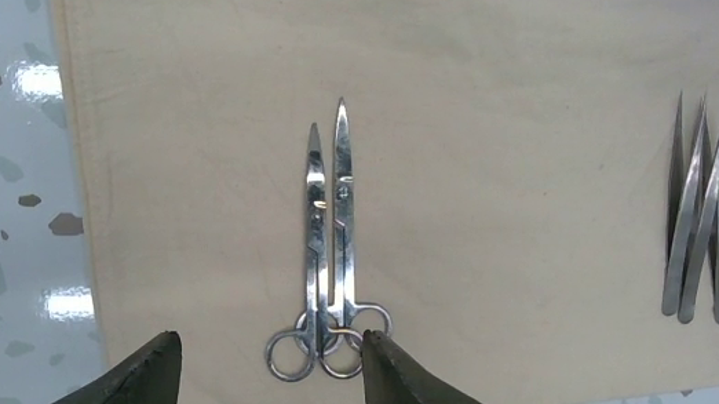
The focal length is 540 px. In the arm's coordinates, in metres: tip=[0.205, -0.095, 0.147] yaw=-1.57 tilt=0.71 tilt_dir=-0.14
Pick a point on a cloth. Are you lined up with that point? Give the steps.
Cloth: pixel (508, 57)
Going straight down, the gripper lands at: (250, 259)
Gap right in the image ≈ 0.138 m
Gap up in the image ≈ 0.108 m
Image right, in the arm's axes = (cos(yaw), sin(yaw)) = (cos(-1.57), sin(-1.57)) = (0.001, -1.000)
Image up, in the arm's axes = (-sin(yaw), cos(yaw)) = (1.000, 0.001)
Move = gap right * image right + gap up * image up = 0.138 * (0.001, -1.000) + 0.108 * (1.000, 0.001) = (0.108, -0.138) m
Target = tip + move = (0.205, -0.095) + (0.108, -0.138) = (0.313, -0.233) m
Distance to move = sqrt(0.108^2 + (-0.138)^2) = 0.175 m
Lined up (within 0.02 m)? 0.175 >= 0.02, so no
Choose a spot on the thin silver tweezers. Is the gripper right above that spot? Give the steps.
Thin silver tweezers: pixel (699, 217)
Going straight down, the gripper lands at: (250, 259)
Gap right in the image ≈ 0.264 m
Gap up in the image ≈ 0.023 m
Image right, in the arm's axes = (cos(yaw), sin(yaw)) = (cos(-1.57), sin(-1.57)) = (0.001, -1.000)
Image up, in the arm's axes = (-sin(yaw), cos(yaw)) = (1.000, 0.001)
Move = gap right * image right + gap up * image up = 0.264 * (0.001, -1.000) + 0.023 * (1.000, 0.001) = (0.023, -0.264) m
Target = tip + move = (0.205, -0.095) + (0.023, -0.264) = (0.228, -0.359) m
Distance to move = sqrt(0.023^2 + (-0.264)^2) = 0.265 m
Lined up (within 0.02 m)? 0.265 >= 0.02, so no
